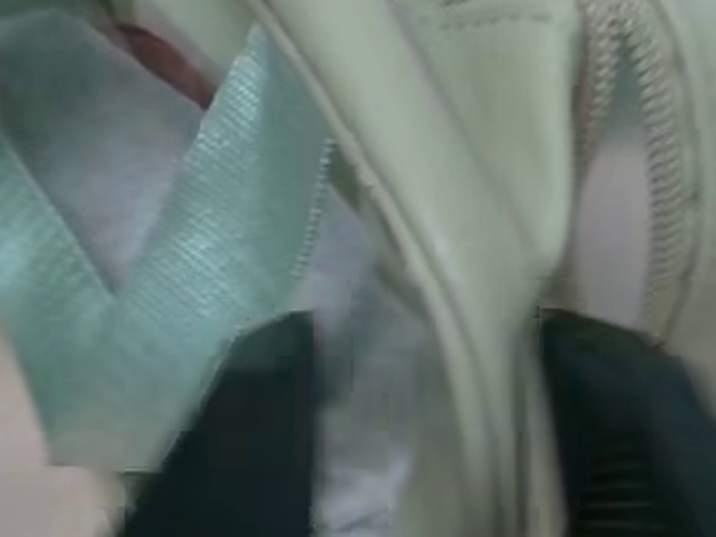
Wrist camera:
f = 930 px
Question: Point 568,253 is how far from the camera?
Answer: 9.5 centimeters.

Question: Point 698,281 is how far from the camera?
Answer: 10.6 centimeters.

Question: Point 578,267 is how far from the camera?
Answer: 9.7 centimeters.

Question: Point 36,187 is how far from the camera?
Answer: 18.8 centimeters.

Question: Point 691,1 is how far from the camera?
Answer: 10.1 centimeters.

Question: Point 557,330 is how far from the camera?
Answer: 8.9 centimeters.

